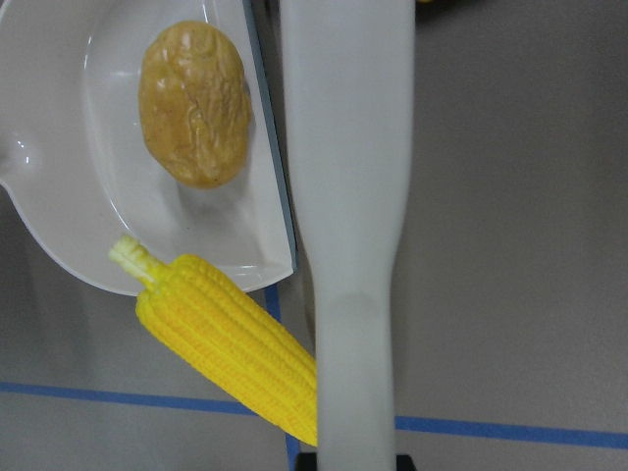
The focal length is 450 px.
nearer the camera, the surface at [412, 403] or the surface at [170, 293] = surface at [170, 293]
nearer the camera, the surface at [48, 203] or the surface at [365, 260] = surface at [365, 260]
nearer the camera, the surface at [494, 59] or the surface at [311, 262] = surface at [311, 262]
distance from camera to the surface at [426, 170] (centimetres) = 26.5
